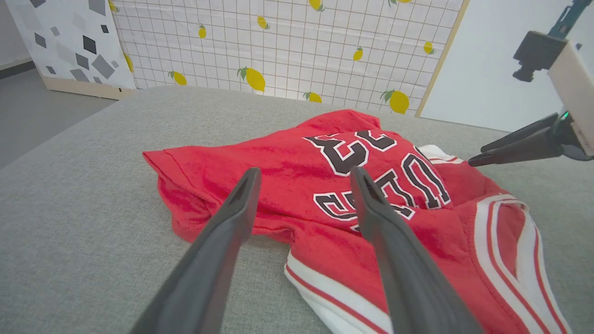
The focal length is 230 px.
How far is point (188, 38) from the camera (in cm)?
85.3
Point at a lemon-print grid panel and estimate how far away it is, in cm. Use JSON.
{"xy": [279, 47], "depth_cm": 82.8}
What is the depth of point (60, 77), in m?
1.054
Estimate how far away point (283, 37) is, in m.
0.808
